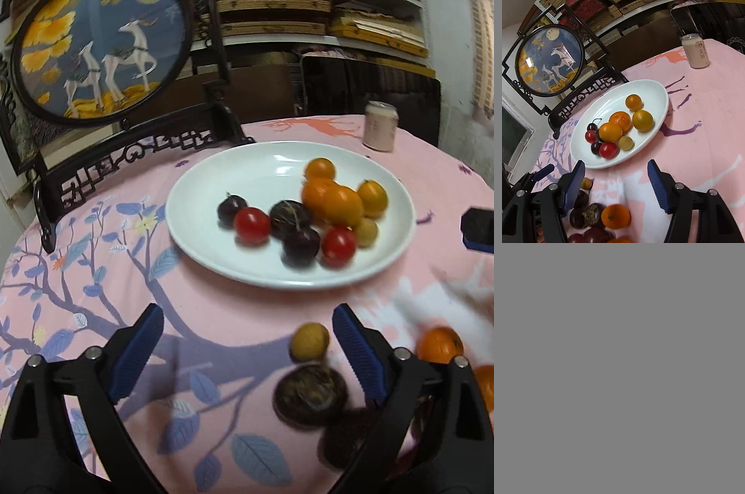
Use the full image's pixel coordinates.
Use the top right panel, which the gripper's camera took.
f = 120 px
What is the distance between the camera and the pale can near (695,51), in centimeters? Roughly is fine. Its depth is about 21cm.
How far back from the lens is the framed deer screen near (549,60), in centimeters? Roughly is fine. 37cm.
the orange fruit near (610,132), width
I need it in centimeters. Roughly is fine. Somewhere near 4cm.
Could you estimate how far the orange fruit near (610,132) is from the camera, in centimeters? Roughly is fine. Roughly 21cm.
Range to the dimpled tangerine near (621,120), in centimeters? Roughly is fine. About 23cm.
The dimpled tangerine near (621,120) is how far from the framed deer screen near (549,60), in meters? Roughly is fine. Roughly 0.40m in a straight line.
